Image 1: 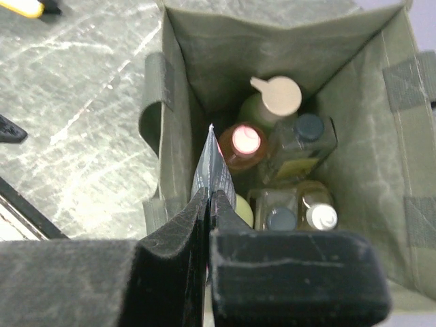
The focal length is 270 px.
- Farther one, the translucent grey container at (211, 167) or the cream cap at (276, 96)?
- The cream cap.
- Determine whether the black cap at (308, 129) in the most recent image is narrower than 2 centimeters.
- No.
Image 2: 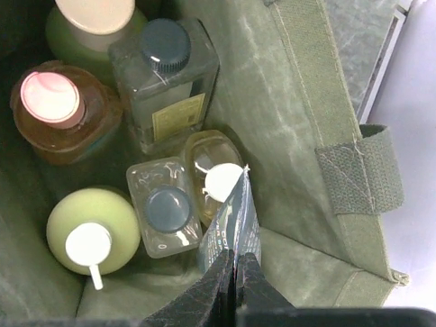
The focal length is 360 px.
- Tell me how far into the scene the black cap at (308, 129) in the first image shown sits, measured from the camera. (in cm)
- 32.3 centimeters.
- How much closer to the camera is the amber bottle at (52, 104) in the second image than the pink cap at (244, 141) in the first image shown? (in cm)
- 9.0 centimeters.
